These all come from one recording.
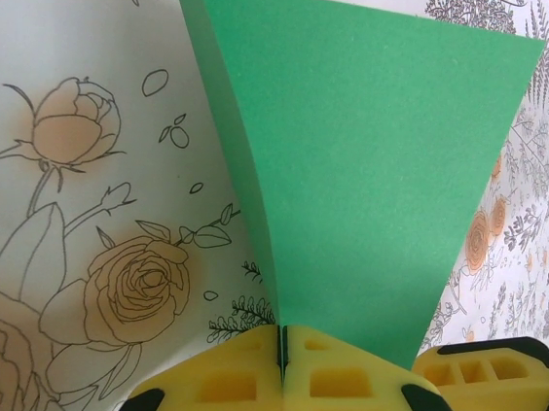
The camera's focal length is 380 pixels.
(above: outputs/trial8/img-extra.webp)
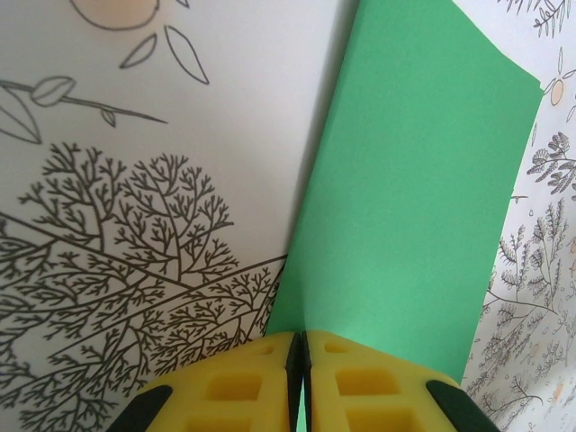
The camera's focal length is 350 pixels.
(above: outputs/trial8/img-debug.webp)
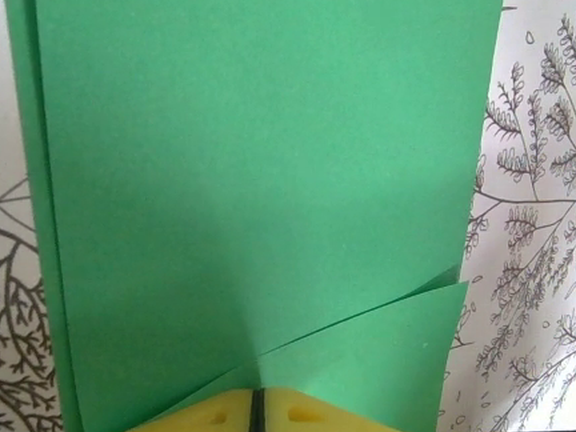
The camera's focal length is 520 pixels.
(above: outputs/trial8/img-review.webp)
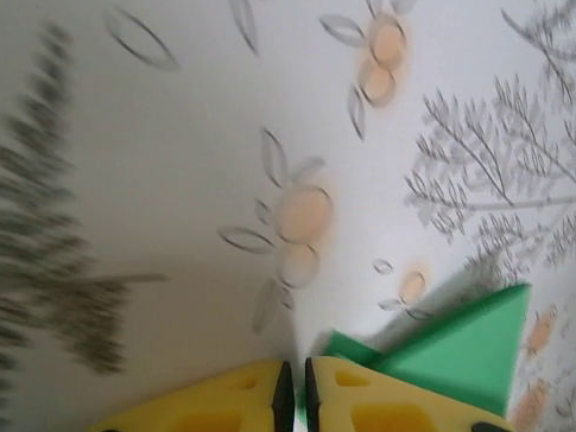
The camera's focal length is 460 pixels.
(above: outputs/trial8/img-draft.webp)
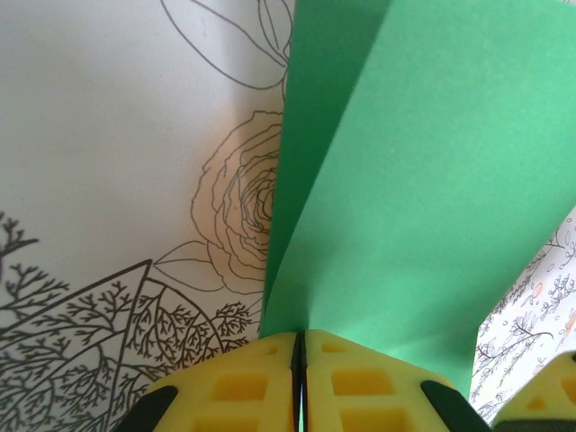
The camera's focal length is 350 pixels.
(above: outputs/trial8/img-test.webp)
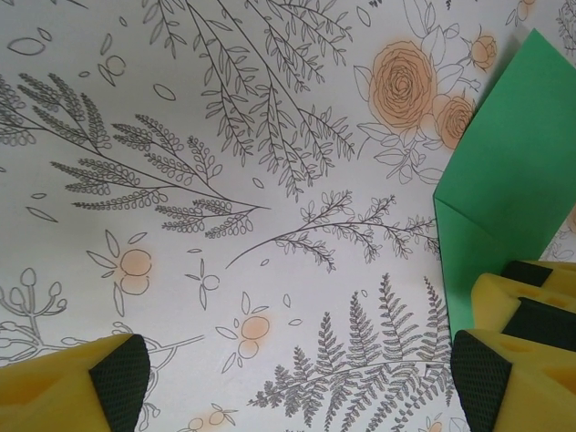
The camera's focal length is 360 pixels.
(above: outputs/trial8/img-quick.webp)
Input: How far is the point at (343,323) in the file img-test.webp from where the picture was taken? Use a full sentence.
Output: The z-distance from the camera to the point at (343,323) in the file img-test.webp is 99 millimeters.
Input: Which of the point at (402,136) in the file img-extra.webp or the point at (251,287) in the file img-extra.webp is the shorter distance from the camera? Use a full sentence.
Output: Checking the point at (402,136) in the file img-extra.webp against the point at (251,287) in the file img-extra.webp, the one with less depth is the point at (402,136) in the file img-extra.webp.
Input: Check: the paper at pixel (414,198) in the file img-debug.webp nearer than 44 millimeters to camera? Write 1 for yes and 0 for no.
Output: 0
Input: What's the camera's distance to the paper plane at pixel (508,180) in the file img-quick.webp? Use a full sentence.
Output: From the look of it, the paper plane at pixel (508,180) in the file img-quick.webp is 202 millimeters from the camera.
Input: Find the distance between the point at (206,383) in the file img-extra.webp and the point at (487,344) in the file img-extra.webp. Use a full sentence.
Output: The vector from the point at (206,383) in the file img-extra.webp to the point at (487,344) in the file img-extra.webp has a length of 127 millimeters.
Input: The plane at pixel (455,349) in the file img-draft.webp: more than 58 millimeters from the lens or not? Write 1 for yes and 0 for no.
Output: 1
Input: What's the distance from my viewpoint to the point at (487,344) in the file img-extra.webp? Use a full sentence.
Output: The depth of the point at (487,344) in the file img-extra.webp is 149 millimeters.
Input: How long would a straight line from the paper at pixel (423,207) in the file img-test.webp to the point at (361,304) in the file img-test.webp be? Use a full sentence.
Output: The distance from the paper at pixel (423,207) in the file img-test.webp to the point at (361,304) in the file img-test.webp is 33 millimeters.
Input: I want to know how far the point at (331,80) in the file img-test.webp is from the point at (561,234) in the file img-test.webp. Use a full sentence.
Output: distance from the point at (331,80) in the file img-test.webp to the point at (561,234) in the file img-test.webp is roughly 168 millimeters
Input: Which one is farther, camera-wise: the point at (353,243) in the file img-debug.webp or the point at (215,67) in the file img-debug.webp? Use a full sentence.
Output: Comparing the point at (215,67) in the file img-debug.webp and the point at (353,243) in the file img-debug.webp, the more distant object is the point at (353,243) in the file img-debug.webp.
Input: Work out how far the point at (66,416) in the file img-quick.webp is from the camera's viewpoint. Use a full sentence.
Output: The point at (66,416) in the file img-quick.webp appears at a camera distance of 63 millimeters.
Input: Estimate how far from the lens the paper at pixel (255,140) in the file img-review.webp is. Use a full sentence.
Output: From the lens, the paper at pixel (255,140) in the file img-review.webp is about 81 millimeters away.
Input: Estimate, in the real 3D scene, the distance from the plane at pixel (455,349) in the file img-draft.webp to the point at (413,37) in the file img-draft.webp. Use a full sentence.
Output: The estimated distance from the point at (413,37) in the file img-draft.webp to the plane at pixel (455,349) in the file img-draft.webp is 82 millimeters.
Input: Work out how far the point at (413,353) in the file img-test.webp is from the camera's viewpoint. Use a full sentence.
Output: The z-distance from the camera to the point at (413,353) in the file img-test.webp is 126 millimeters.
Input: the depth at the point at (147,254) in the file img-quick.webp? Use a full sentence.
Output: The z-distance from the camera to the point at (147,254) in the file img-quick.webp is 131 millimeters.
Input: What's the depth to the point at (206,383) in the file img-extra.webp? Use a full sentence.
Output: The range from the camera to the point at (206,383) in the file img-extra.webp is 69 millimeters.
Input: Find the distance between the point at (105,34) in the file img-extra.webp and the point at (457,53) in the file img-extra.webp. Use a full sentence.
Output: In the real scene, the point at (105,34) in the file img-extra.webp and the point at (457,53) in the file img-extra.webp are separated by 77 millimeters, point to point.
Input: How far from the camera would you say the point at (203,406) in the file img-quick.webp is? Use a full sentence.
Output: The point at (203,406) in the file img-quick.webp has a depth from the camera of 151 millimeters.
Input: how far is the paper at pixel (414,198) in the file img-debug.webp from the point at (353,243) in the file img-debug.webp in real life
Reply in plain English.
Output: Straight-line distance, the point at (353,243) in the file img-debug.webp to the paper at pixel (414,198) in the file img-debug.webp: 25 millimeters.
